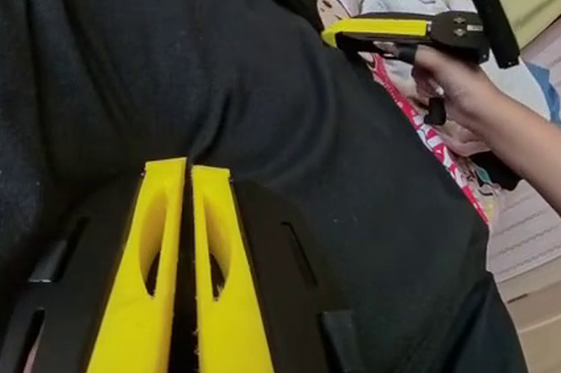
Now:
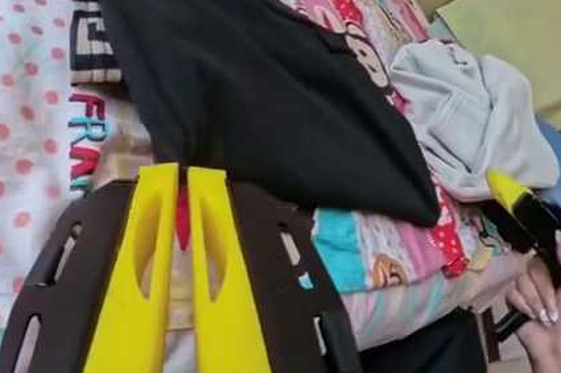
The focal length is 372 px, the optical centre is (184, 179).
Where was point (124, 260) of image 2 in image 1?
moved
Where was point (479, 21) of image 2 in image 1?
out of view
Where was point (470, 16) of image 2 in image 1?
out of view
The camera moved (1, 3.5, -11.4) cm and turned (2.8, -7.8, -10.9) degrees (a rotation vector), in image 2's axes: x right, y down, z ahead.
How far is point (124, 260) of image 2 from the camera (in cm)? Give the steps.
In image 1: it moved, so can't triangulate
Estimated depth ~ 8.8 cm
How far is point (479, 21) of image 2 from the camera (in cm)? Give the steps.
In image 1: out of view, so can't triangulate
Estimated depth ~ 160.0 cm
